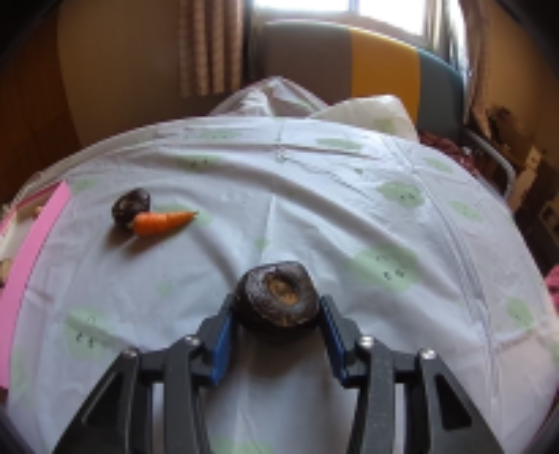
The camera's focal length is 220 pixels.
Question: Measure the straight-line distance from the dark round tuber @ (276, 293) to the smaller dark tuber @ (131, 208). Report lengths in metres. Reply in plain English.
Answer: The Euclidean distance from the dark round tuber @ (276, 293) to the smaller dark tuber @ (131, 208) measures 0.154 m.

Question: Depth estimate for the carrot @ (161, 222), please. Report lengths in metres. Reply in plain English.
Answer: The carrot @ (161, 222) appears at a camera distance of 0.158 m.

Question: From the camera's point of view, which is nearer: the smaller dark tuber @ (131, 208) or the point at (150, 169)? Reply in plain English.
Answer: Between the smaller dark tuber @ (131, 208) and the point at (150, 169), the lens is nearest to the smaller dark tuber @ (131, 208).

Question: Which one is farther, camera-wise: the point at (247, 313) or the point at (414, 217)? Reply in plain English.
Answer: Given the point at (247, 313) and the point at (414, 217), the farther one from the lens is the point at (414, 217).

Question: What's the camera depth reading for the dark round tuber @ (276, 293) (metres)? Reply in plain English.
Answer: In camera coordinates, the dark round tuber @ (276, 293) has a depth of 0.103 m.

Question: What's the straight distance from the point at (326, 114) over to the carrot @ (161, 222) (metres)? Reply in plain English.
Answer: Taking depth into account, the point at (326, 114) and the carrot @ (161, 222) are 0.478 m apart.

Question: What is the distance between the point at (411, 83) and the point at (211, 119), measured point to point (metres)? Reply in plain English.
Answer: The distance separating the point at (411, 83) and the point at (211, 119) is roughly 1.010 m.

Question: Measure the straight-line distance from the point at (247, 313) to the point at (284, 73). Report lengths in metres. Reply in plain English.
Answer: The vector from the point at (247, 313) to the point at (284, 73) has a length of 0.956 m.

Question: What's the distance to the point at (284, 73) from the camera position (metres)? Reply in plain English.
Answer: The point at (284, 73) appears at a camera distance of 0.694 m.

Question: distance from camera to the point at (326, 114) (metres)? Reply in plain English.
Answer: Relative to the camera, the point at (326, 114) sits at a depth of 0.455 m.

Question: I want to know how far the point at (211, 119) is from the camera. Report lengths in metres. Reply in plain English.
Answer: The distance between the lens and the point at (211, 119) is 0.340 m.

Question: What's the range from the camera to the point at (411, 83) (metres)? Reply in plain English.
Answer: Along the camera's viewing axis, the point at (411, 83) is 0.667 m out.

